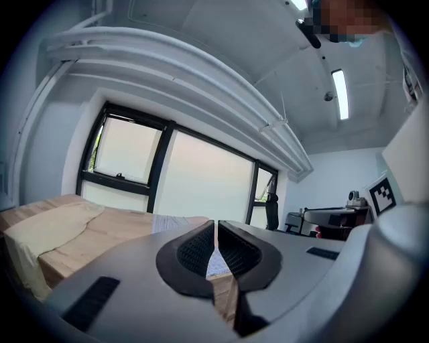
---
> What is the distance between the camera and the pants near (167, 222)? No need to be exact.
around 28 in
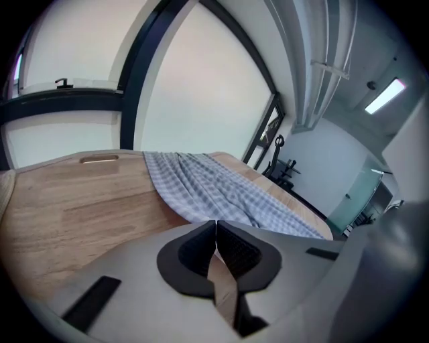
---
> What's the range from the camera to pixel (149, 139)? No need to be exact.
around 24 in
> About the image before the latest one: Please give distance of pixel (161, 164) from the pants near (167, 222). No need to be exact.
around 26 in
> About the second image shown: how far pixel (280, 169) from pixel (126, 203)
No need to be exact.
around 131 in
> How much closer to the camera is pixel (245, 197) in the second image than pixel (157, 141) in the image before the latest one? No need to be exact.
34 in
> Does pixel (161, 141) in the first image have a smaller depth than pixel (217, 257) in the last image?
no
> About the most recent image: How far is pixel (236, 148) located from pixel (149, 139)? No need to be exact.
around 46 in
